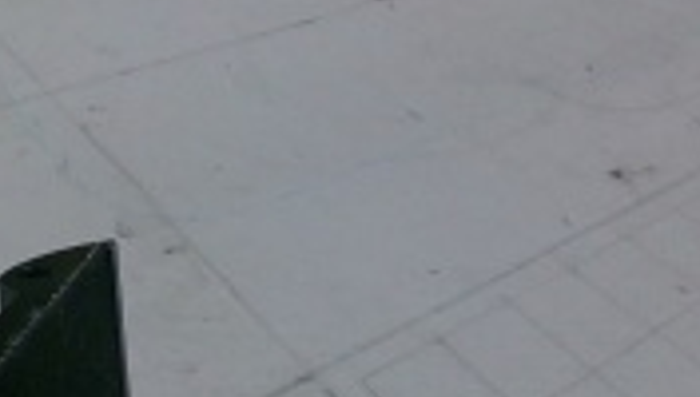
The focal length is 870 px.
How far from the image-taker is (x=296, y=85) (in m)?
0.26

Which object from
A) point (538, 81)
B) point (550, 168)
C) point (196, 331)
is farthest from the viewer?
point (538, 81)

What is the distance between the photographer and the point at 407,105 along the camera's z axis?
10.08 inches

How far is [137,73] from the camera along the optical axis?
263 mm

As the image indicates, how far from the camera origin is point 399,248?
0.656ft

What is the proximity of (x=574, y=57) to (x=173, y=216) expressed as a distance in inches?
6.00

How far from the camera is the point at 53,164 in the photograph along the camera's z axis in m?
0.22

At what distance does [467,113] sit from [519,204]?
4.6 centimetres

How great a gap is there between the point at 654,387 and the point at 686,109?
12.3 centimetres

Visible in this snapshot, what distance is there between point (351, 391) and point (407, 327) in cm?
2.2

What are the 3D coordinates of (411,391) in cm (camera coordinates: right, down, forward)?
(1.2, 3.7, 16.3)

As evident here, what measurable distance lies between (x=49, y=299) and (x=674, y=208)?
175 mm

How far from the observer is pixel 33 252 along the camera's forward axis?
0.627 feet

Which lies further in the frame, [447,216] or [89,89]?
[89,89]

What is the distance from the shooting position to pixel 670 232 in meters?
0.21

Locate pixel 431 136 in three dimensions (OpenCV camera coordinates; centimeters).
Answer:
(2.3, -1.7, 24.1)

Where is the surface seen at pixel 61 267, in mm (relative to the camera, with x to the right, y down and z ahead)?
(-31, 8, 93)

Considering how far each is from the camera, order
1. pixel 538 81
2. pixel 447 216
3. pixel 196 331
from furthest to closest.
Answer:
pixel 538 81 → pixel 447 216 → pixel 196 331

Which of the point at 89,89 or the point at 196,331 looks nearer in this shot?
the point at 196,331

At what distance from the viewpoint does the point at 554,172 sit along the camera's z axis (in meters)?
0.23

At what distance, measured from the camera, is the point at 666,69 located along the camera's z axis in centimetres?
28.6

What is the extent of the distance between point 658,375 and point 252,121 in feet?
0.42

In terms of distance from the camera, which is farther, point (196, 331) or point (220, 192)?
point (220, 192)
